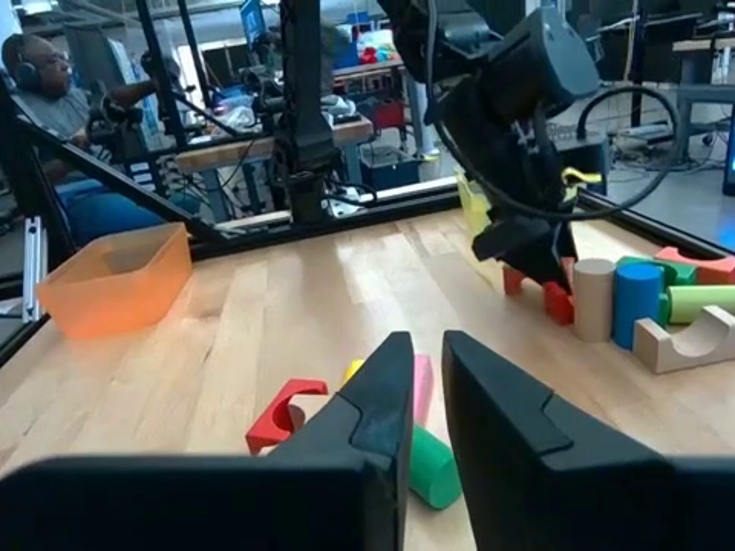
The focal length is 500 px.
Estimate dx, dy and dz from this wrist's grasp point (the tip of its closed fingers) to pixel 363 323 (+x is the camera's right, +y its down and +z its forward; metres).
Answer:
(-0.016, 0.028, 0.378)

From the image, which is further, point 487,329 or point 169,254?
point 169,254

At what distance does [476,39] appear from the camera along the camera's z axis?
0.425 metres

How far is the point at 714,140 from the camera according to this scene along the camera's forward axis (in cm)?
349.6

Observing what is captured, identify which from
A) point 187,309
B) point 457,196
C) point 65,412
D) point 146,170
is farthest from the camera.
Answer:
point 146,170

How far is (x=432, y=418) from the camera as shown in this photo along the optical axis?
34.4cm

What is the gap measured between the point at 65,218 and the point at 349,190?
0.426 metres

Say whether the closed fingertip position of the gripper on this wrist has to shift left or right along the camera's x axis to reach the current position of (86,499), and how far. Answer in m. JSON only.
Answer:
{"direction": "left", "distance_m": 0.032}

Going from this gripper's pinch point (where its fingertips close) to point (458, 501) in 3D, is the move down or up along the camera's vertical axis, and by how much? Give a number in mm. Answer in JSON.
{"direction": "down", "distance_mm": 107}

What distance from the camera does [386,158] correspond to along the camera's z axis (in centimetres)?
252.5

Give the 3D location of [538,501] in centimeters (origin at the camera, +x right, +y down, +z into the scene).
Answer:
(2.1, 2.7, 6.1)

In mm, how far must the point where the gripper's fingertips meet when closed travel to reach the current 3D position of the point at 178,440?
317

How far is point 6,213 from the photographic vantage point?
3.949m

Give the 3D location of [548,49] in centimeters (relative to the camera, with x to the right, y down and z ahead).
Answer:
(13.1, -16.4, 36.0)

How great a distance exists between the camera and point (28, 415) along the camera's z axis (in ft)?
1.424

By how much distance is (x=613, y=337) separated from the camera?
1.268ft

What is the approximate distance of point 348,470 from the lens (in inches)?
1.41

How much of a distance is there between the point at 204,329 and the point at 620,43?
396.0cm

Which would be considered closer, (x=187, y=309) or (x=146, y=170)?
(x=187, y=309)

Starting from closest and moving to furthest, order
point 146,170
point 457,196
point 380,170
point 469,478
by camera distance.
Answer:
1. point 469,478
2. point 457,196
3. point 146,170
4. point 380,170

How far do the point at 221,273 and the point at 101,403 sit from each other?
28.2 centimetres

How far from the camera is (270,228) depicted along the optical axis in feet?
2.565

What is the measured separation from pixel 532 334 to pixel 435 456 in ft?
0.600

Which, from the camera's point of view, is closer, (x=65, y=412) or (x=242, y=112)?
(x=65, y=412)

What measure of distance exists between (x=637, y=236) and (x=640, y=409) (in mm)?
301

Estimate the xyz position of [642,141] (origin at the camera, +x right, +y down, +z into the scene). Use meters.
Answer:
(1.997, -0.974, 3.598)

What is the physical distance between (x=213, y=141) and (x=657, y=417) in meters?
1.984
